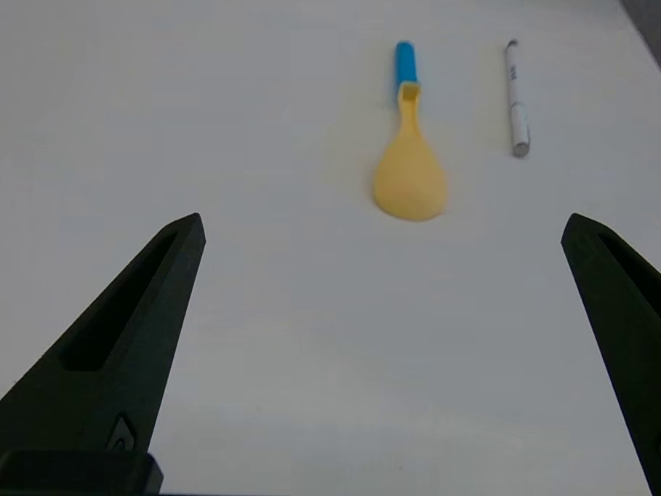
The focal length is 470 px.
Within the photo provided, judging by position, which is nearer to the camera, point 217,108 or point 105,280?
point 105,280

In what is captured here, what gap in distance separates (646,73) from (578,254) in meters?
0.419

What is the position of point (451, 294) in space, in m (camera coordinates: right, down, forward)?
(0.066, 0.025, 0.257)

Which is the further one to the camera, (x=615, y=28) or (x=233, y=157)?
(x=615, y=28)

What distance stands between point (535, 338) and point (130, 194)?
0.789ft

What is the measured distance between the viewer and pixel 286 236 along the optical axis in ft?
0.884

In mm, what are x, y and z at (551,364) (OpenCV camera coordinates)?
(113, 59, 238)

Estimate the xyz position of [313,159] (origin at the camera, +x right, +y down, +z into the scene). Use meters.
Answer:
(-0.011, -0.058, 0.310)

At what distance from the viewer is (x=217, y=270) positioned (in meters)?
0.251

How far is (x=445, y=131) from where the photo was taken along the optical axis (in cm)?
34.2

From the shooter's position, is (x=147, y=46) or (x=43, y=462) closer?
(x=43, y=462)

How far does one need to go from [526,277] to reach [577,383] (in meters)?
0.064

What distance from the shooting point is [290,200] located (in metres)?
0.286

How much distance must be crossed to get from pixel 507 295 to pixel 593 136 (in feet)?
0.602

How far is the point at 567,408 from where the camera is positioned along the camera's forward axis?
0.735 ft

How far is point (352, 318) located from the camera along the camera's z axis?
0.242 metres

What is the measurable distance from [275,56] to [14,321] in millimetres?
268

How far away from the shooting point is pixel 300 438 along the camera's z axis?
20.3 cm

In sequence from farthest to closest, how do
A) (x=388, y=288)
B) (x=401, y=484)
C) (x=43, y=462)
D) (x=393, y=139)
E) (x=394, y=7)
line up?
(x=394, y=7)
(x=393, y=139)
(x=388, y=288)
(x=401, y=484)
(x=43, y=462)

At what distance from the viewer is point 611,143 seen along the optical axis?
0.354m

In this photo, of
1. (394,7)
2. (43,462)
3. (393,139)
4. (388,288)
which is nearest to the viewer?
(43,462)

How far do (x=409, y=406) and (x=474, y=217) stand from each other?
0.132m

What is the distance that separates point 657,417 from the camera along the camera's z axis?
8.4cm
